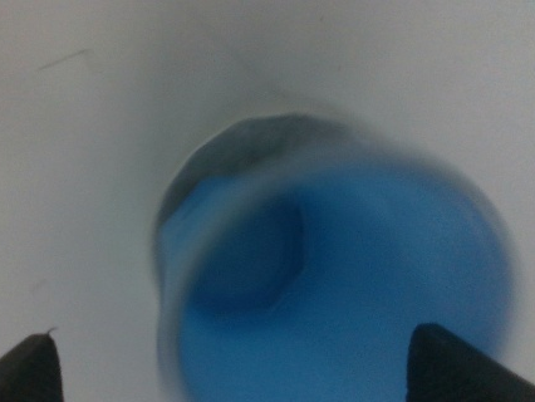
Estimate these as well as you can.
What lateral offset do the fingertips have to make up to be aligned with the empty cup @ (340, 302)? right by 1.5 inches
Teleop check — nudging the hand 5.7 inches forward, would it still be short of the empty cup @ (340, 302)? no
